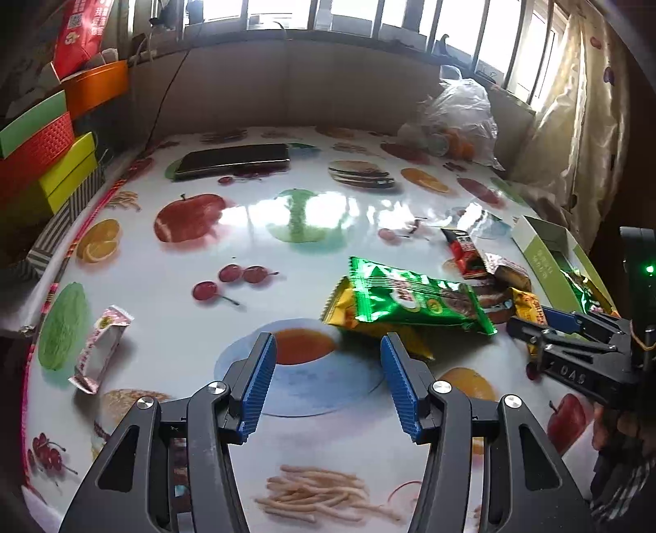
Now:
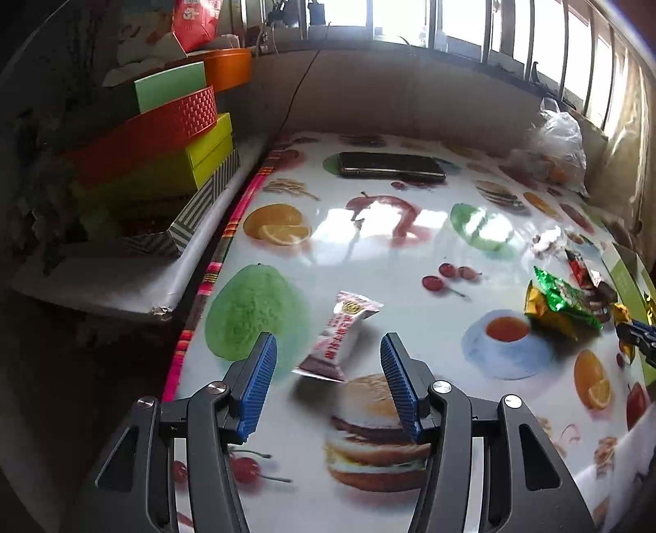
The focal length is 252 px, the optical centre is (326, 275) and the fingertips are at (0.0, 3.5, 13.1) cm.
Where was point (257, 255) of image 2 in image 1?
[76, 274]
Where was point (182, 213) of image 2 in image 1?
[38, 240]
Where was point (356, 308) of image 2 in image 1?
[106, 323]
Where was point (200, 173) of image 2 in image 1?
[56, 199]
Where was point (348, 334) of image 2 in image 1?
[98, 348]
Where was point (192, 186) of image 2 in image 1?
[49, 212]
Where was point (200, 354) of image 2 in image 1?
[36, 364]
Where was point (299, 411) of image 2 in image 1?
[77, 415]
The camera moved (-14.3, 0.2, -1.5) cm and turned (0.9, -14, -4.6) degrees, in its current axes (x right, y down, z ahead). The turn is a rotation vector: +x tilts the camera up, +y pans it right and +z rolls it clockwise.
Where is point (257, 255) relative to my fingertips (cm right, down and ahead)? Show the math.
In image 1: (76, 274)
Lens distortion: too large to triangulate
Depth ≈ 23.3 cm
Right of the camera = (x - centre x) * depth / focal length = (257 - 326) * 23.3 / 252 = -6.4 cm
Down from the camera = (y - centre y) * depth / focal length = (255 - 275) * 23.3 / 252 = -1.8 cm
From the fingertips = (right, down, depth) - fingertips = (-6.4, -1.8, 23.3) - (0.0, 3.5, 13.1) = (-6.4, -5.3, 10.2) cm
Between the fingers? no
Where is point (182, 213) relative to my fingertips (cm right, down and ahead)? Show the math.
In image 1: (38, 240)
Lens distortion: too large to triangulate
Depth ≈ 24.0 cm
Right of the camera ≈ -15.9 cm
Down from the camera ≈ -6.8 cm
From the fingertips = (right, down, depth) - fingertips = (-15.9, -6.8, 24.0) - (0.0, 3.5, 13.1) = (-15.9, -10.3, 10.9) cm
Between the fingers? no
